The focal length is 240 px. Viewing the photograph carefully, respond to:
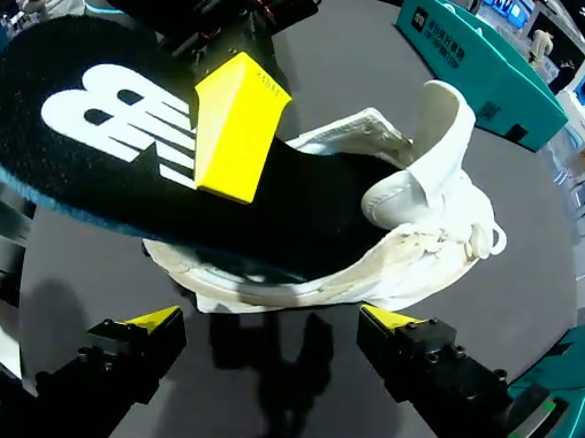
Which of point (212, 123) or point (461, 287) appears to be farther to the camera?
point (461, 287)

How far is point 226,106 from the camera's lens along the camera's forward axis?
59 millimetres

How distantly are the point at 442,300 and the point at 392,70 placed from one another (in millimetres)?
353

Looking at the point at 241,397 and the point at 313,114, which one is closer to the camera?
the point at 241,397

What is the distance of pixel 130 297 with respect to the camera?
0.562 ft

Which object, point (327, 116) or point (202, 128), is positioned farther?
point (327, 116)

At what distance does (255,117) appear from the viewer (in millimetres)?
66

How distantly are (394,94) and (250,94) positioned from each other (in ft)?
1.064

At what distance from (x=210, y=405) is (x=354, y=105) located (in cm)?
35.5

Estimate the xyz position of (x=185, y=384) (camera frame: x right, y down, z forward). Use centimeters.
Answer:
(-8.3, 13.6, 15.1)

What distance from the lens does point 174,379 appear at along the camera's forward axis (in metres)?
0.151

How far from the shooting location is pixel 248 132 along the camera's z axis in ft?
0.215

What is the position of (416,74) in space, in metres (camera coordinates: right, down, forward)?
(0.229, -0.259, 0.342)

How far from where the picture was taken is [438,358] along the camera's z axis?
59 mm

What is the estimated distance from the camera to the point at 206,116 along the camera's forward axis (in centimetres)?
6.2

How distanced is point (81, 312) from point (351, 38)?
0.582 metres

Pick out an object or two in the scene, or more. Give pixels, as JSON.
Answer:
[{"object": "white-logoed black insole", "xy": [95, 130]}]

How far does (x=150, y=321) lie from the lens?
82 mm
